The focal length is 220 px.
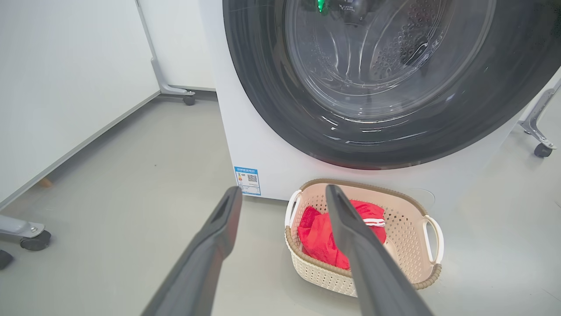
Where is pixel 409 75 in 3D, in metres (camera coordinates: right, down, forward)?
(0.221, -0.133, 0.364)

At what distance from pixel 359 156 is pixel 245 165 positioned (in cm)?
27.3

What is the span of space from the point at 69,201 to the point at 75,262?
23.7 centimetres

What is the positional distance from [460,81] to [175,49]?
106.9 centimetres

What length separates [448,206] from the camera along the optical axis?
1.614ft

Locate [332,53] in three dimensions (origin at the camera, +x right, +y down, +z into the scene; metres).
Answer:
(0.094, -0.178, 0.384)

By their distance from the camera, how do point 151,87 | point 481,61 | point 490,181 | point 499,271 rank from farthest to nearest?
point 151,87, point 490,181, point 499,271, point 481,61

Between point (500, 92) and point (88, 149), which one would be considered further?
point (88, 149)

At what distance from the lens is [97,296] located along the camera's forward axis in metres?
0.421

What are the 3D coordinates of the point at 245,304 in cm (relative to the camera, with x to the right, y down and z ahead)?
(-6.8, 29.3, 41.7)

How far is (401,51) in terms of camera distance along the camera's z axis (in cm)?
35.3

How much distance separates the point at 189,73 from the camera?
1.051 meters

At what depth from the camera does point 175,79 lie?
108.9 centimetres

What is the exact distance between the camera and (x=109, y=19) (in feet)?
2.476

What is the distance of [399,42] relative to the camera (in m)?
0.347

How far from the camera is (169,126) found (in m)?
0.941

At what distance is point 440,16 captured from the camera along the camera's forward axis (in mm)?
303

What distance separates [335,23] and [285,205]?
17.58 inches

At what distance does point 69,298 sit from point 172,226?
237 mm

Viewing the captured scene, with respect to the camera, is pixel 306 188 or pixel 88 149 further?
pixel 88 149

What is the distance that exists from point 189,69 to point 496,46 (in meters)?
1.086

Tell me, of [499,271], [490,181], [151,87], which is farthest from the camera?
[151,87]
